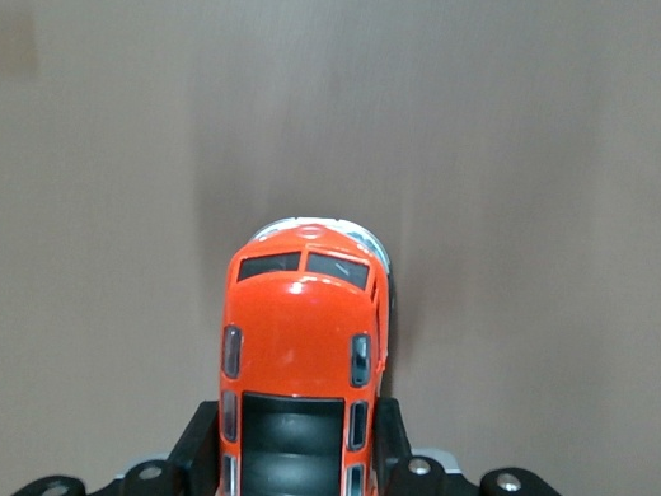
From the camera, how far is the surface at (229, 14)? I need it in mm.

Around 165 mm.

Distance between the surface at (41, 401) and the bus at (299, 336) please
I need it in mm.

Around 127 mm.

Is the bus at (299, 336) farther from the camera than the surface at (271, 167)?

No.

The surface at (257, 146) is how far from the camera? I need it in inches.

Around 6.7 in.

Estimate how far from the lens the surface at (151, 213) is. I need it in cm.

Around 17.6 cm.

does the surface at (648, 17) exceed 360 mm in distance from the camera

No.

